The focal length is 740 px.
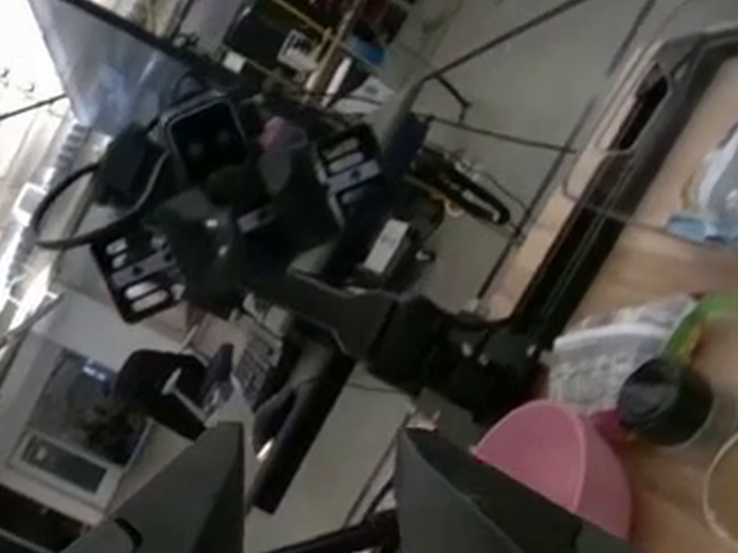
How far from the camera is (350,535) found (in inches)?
27.92

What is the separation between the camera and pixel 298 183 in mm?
427

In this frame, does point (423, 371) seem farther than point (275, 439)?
No

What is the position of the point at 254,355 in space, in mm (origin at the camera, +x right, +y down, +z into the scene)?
(-233, 160, 1484)

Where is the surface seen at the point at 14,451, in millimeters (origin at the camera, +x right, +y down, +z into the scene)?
(-2273, 1121, 4429)

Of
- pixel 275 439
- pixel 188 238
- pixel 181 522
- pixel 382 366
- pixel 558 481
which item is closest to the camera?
pixel 181 522

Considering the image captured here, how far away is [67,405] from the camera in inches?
180.62

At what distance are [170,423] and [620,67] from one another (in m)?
2.996

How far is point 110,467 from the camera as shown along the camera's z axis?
15.254ft

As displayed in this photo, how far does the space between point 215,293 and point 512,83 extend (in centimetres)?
380.1

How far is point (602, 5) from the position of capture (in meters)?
3.476

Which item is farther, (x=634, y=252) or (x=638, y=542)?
(x=634, y=252)

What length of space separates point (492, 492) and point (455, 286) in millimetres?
3179

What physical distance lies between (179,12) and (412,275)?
2334mm

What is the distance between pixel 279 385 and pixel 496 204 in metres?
0.793

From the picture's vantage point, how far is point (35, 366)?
454.3 cm

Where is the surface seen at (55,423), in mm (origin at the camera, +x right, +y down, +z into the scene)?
(-2039, 959, 4549)

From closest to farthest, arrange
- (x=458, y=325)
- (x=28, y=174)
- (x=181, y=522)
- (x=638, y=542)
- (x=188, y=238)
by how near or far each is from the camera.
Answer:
(x=181, y=522)
(x=188, y=238)
(x=638, y=542)
(x=458, y=325)
(x=28, y=174)

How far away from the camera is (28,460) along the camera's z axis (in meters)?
4.456

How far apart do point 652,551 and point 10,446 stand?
4743mm

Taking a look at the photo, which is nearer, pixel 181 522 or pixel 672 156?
pixel 181 522

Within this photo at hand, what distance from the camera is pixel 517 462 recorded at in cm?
57.8

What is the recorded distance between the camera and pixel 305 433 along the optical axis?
1.173 metres
